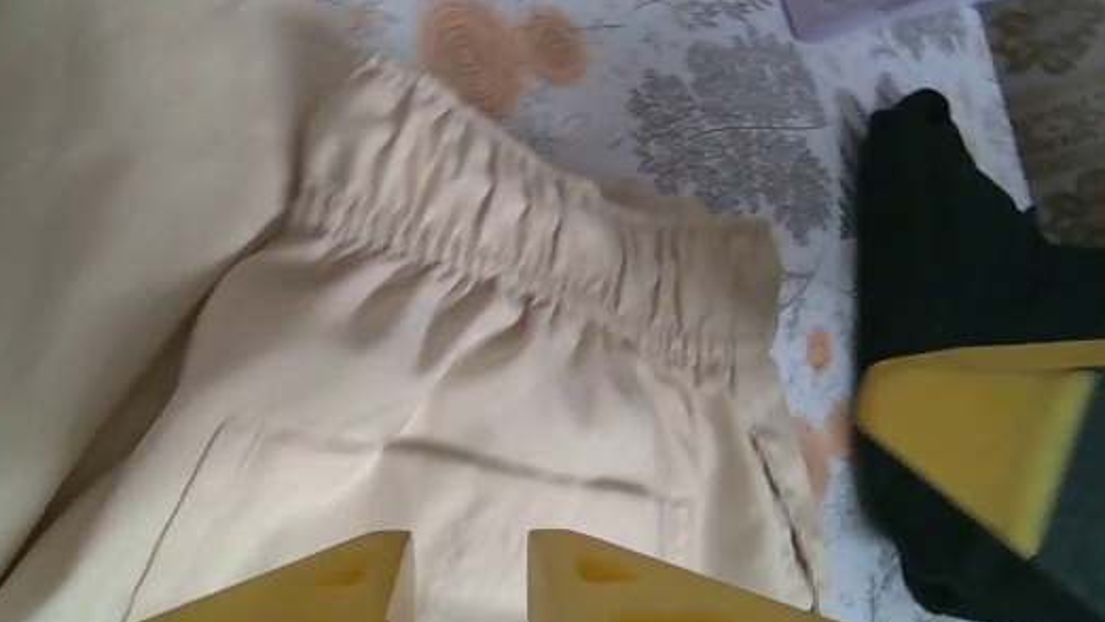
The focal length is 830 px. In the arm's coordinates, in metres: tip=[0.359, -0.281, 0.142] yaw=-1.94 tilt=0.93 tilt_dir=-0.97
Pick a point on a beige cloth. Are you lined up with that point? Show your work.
Beige cloth: pixel (454, 348)
Spot straight below the gripper: (230, 544)
Offset right in the picture ≈ 0.046 m
Offset up in the picture ≈ 0.040 m
Picture right, in the arm's axes = (cos(yaw), sin(yaw)) = (cos(-1.94), sin(-1.94)) = (-0.361, -0.933)
Picture up, in the arm's axes = (-sin(yaw), cos(yaw)) = (0.933, -0.361)
Move = offset right × picture right + offset up × picture up = 0.046 × (-0.361, -0.933) + 0.040 × (0.933, -0.361) = (0.021, -0.057) m
New position = tip + move = (0.359, -0.281) + (0.021, -0.057) = (0.380, -0.338) m
Length of the move = √(0.021² + (-0.057)²) = 0.061 m
Lined up (within 0.02 m)? 0.061 ≥ 0.02, so no
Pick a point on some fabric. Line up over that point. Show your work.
Fabric: pixel (962, 269)
Spot straight below the gripper: (230, 544)
Offset right in the picture ≈ 0.396 m
Offset up in the picture ≈ 0.118 m
Picture right, in the arm's axes = (cos(yaw), sin(yaw)) = (cos(-1.94), sin(-1.94)) = (-0.361, -0.933)
Picture up, in the arm's axes = (-sin(yaw), cos(yaw)) = (0.933, -0.361)
Move = offset right × picture right + offset up × picture up = 0.396 × (-0.361, -0.933) + 0.118 × (0.933, -0.361) = (-0.033, -0.412) m
New position = tip + move = (0.359, -0.281) + (-0.033, -0.412) = (0.326, -0.693) m
Length of the move = √((-0.033)² + (-0.412)²) = 0.413 m
Lined up to begin with (within 0.02 m)? 0.413 ≥ 0.02, so no
